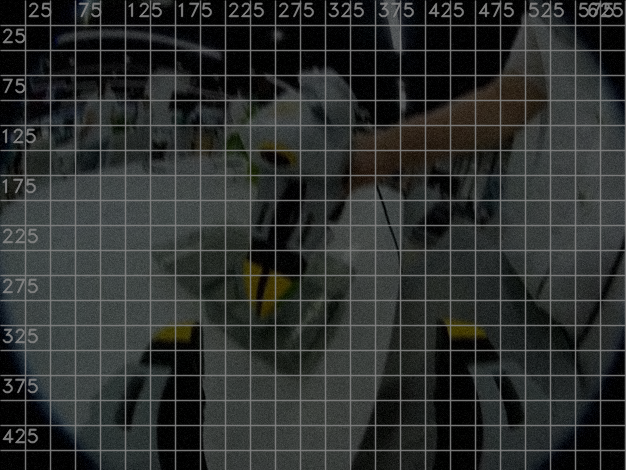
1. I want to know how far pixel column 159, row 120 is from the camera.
303.4 cm.
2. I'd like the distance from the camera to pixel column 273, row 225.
17.6 cm.
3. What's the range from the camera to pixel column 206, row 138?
385.6 cm.
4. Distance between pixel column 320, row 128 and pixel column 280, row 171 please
5.7 cm.
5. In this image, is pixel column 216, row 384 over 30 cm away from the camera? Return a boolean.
False
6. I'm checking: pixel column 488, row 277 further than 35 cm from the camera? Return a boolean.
False
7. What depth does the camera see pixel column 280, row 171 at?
16.5 cm.
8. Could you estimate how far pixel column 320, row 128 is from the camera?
12.0 cm.
